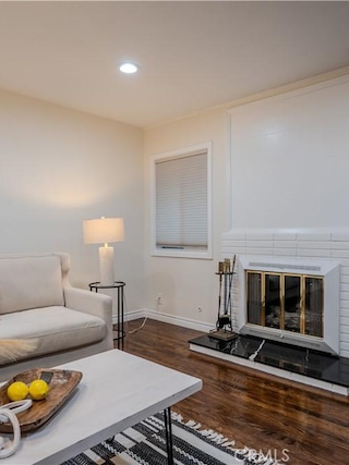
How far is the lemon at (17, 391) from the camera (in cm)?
133.2
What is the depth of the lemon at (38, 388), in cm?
134.3
